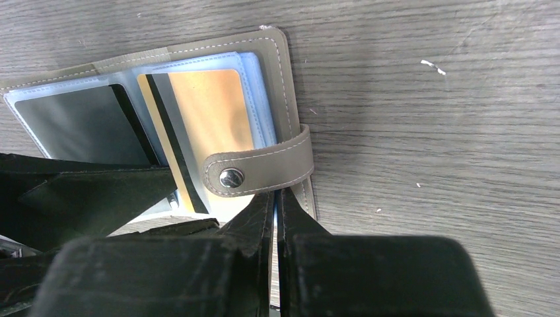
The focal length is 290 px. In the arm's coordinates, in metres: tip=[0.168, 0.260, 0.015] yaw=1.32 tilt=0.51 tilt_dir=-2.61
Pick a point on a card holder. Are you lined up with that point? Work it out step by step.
Card holder: pixel (255, 49)
Going straight down, the gripper lands at: (280, 185)
Offset right in the picture ~ -0.008 m
Offset up in the picture ~ 0.069 m
Picture right, in the arm's axes = (cos(yaw), sin(yaw)) = (cos(1.32), sin(1.32)) = (0.248, 0.969)
Picture up, in the arm's axes = (-sin(yaw), cos(yaw)) = (-0.969, 0.248)
Move = offset right * picture right + offset up * picture up = -0.008 * (0.248, 0.969) + 0.069 * (-0.969, 0.248) = (-0.069, 0.009) m
New position = tip + move = (0.168, 0.260) + (-0.069, 0.009) = (0.099, 0.269) m
Distance to move = sqrt((-0.069)**2 + 0.009**2) = 0.070 m
Lined up (within 0.02 m)? 0.070 >= 0.02, so no
